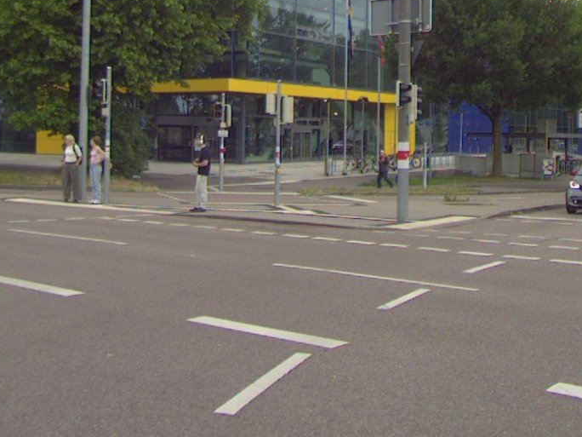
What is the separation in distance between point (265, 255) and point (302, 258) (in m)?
0.65

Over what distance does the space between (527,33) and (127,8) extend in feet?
62.9

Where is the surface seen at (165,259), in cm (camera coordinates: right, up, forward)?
(-161, -49, 1077)

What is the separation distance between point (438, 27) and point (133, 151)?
17.9 metres

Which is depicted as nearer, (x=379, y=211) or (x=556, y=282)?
(x=556, y=282)

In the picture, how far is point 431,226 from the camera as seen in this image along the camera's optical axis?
1700 centimetres

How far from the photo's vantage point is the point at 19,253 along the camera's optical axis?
10.8m

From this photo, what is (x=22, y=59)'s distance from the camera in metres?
30.7

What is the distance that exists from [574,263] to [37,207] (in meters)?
11.8

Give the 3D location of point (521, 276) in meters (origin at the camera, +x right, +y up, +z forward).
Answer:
(2.72, -0.63, 10.22)

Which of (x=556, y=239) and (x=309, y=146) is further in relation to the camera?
(x=309, y=146)

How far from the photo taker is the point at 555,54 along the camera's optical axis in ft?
136

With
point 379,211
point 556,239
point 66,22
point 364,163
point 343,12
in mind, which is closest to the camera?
point 556,239

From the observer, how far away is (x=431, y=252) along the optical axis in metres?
12.4

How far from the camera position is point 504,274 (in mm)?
10280

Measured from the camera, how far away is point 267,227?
50.9ft

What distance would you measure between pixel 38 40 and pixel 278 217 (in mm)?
17695

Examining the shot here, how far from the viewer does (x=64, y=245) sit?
11.7 metres

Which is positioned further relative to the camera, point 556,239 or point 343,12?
point 343,12

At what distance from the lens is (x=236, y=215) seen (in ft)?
58.0

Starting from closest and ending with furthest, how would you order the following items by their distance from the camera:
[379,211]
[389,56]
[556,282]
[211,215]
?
1. [556,282]
2. [211,215]
3. [379,211]
4. [389,56]

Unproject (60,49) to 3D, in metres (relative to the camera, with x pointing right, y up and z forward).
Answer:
(-8.59, 6.02, 30.45)

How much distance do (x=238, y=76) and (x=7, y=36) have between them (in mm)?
20930
